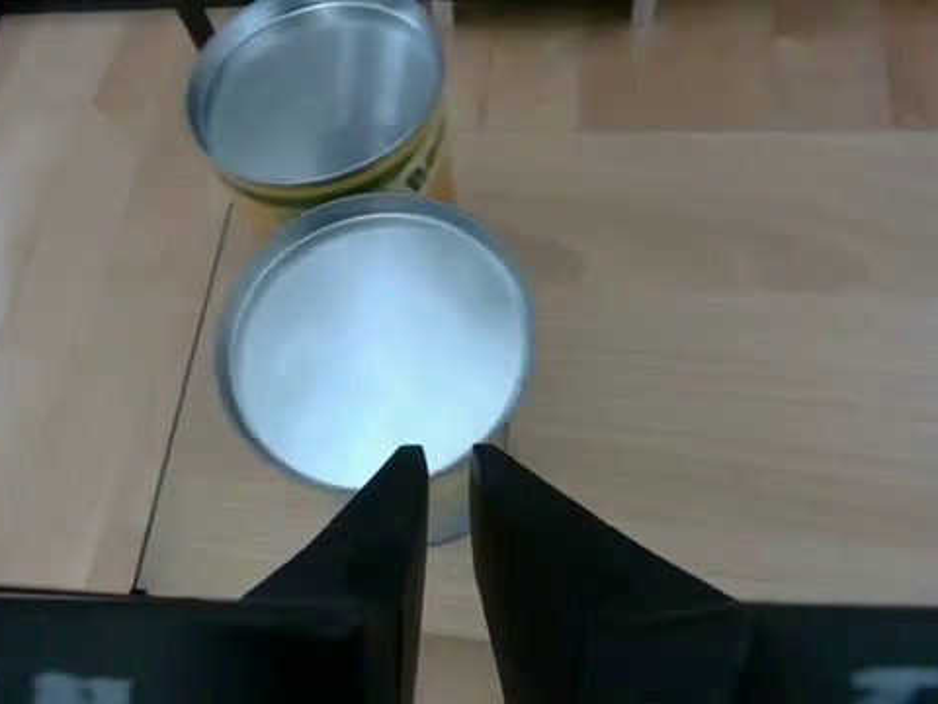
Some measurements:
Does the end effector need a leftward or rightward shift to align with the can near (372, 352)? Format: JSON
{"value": "left"}

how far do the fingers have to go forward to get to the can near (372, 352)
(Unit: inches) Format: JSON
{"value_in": 0.9}

